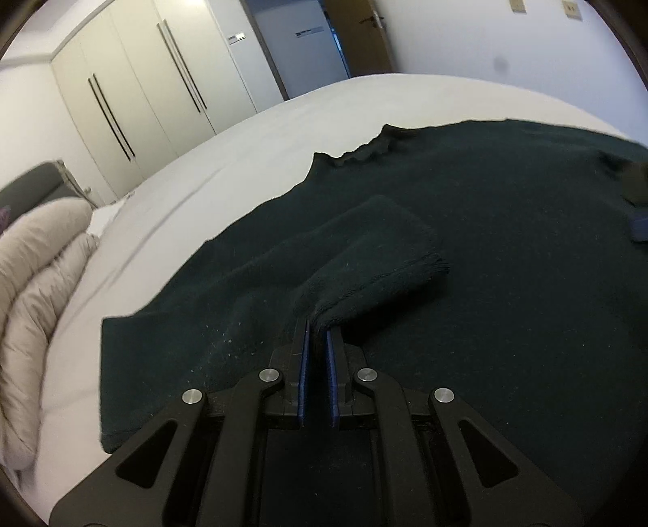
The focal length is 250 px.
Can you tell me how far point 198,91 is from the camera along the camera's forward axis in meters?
1.540

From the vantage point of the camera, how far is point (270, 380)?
7.3 centimetres

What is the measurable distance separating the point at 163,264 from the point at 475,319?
0.369 meters

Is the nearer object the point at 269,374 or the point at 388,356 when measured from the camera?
the point at 269,374

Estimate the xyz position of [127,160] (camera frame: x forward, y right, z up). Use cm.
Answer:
(171.2, -185.3, 102.3)

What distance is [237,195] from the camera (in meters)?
0.375

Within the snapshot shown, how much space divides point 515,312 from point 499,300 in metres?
0.012

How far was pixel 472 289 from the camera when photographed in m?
0.120

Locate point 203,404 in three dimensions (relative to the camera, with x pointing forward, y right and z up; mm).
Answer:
(61, -35, -41)

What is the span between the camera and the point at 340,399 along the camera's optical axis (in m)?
0.070

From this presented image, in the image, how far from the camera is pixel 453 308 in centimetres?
11.8

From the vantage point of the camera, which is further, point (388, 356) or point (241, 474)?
point (388, 356)

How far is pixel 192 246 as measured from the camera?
0.313m

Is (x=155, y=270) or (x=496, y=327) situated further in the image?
(x=155, y=270)

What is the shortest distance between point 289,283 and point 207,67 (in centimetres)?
229.0

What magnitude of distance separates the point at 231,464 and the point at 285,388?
0.113ft

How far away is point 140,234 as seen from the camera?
0.471 m

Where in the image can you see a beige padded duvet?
(36,292)

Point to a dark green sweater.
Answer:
[506, 243]

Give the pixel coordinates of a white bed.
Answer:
[283,121]
